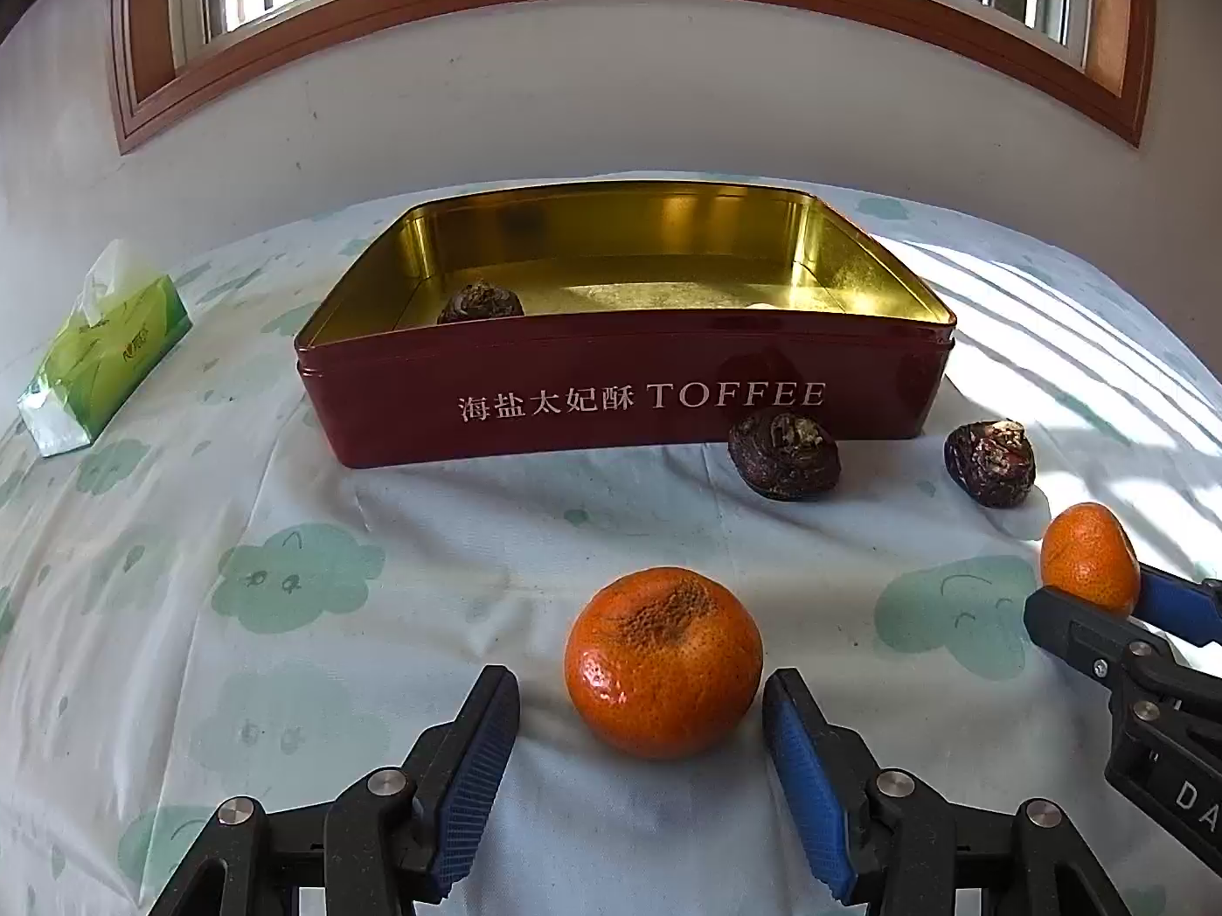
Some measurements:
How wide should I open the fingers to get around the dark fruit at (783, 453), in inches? 1.3 in.
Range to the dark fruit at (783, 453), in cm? 15.8 cm.
